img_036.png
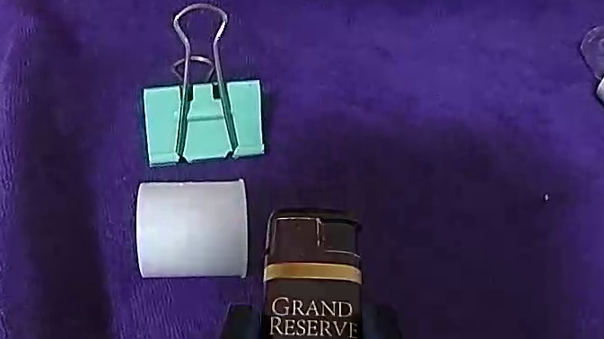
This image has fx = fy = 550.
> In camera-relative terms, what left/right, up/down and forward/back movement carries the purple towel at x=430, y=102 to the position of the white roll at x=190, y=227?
84 mm to the left, 46 mm down, 80 mm back
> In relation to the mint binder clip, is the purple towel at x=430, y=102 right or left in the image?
Right
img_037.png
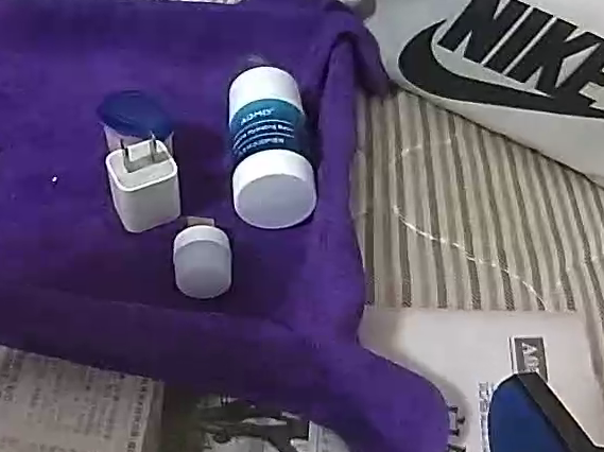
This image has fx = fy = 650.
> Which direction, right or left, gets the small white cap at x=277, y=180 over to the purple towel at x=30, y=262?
Left
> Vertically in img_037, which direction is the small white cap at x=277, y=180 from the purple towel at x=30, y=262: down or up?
Up
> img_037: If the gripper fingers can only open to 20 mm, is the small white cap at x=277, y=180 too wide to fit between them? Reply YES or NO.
YES
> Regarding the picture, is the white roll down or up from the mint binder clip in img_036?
Down
